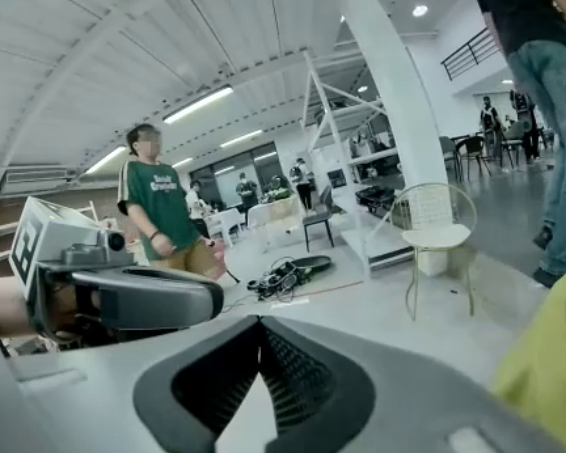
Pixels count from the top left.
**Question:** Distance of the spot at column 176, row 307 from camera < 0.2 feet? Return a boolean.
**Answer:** False

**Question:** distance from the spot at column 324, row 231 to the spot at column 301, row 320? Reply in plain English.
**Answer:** Measured in 3D, the distance from the spot at column 324, row 231 to the spot at column 301, row 320 is 7.1 feet.

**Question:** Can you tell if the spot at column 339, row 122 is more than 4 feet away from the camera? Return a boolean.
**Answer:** True

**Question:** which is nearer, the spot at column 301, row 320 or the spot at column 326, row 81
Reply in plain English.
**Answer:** Measured from the camera, the closer of the spot at column 301, row 320 and the spot at column 326, row 81 is the spot at column 301, row 320.

